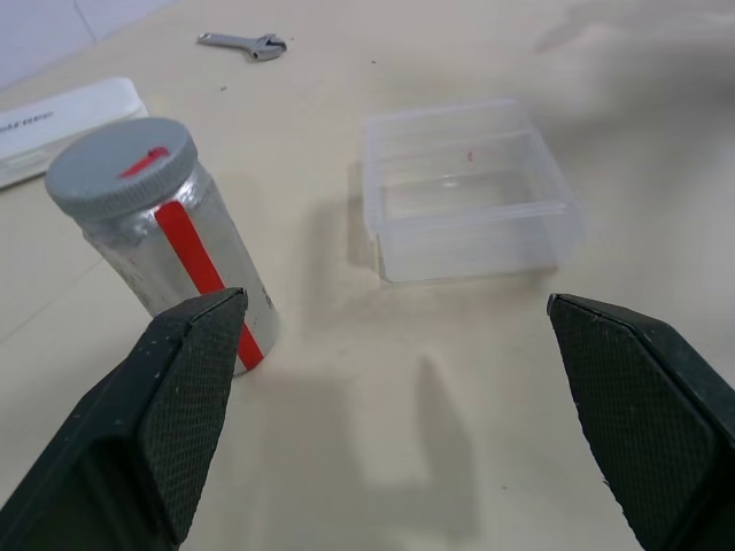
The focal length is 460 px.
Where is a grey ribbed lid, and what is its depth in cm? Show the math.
Position in the image: (129, 165)
Endpoints: (49, 194), (193, 142)
Size in the image = sqrt((193 - 49)^2 + (194 - 142)^2) = 153 px
Physical size: about 4.9 cm
Depth = focal length * physical size / size in the image = 460 * 4.9 / 153 = 14.7 cm
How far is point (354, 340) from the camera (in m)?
0.223
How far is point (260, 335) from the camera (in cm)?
21.6
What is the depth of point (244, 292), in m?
0.102
